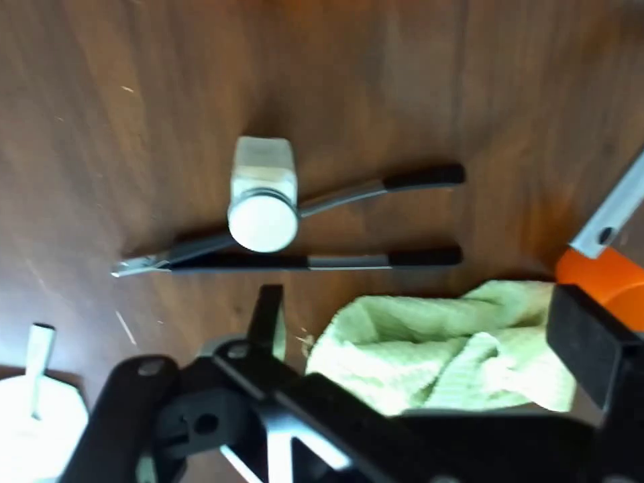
The bottle width? I need it in centimetres. Leave out the unit.
Answer:
4.3
Camera-to-bottle range? I need it in centimetres. Leave out the unit.
Answer:
31.9
